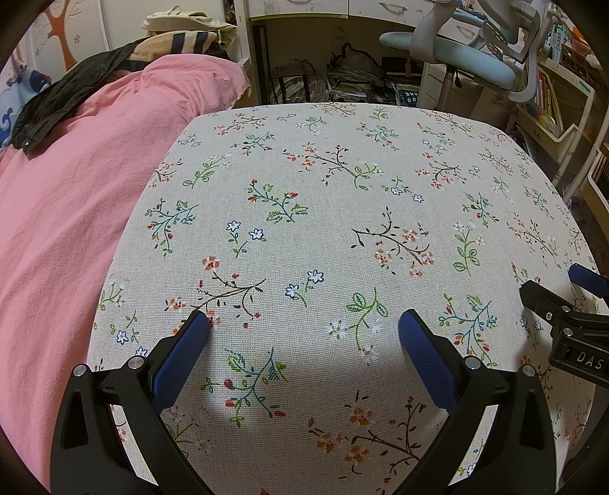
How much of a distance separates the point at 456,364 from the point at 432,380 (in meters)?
0.013

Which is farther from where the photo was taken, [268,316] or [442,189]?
[442,189]

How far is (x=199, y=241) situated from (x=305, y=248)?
0.227 feet

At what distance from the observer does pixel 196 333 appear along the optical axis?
0.093 meters

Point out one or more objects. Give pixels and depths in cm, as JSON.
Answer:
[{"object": "floral tabletop", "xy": [342, 227], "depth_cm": 14.8}]

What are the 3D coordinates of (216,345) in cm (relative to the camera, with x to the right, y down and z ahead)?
(-4.4, 5.0, 10.6)

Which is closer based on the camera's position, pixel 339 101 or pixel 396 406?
pixel 396 406

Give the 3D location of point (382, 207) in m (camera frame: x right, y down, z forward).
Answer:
(0.056, -0.028, 0.158)

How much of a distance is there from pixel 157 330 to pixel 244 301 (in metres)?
0.055

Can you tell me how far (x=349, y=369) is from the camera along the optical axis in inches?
3.93

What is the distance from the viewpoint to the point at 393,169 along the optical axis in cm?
18.3

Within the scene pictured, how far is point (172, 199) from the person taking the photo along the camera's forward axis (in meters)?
0.165

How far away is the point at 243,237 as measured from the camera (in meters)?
0.144

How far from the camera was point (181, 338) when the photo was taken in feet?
0.264

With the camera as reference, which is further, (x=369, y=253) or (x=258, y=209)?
(x=258, y=209)

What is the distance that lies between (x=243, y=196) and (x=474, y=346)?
18.1 cm

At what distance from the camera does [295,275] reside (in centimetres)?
12.9

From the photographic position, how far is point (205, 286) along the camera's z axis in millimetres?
125
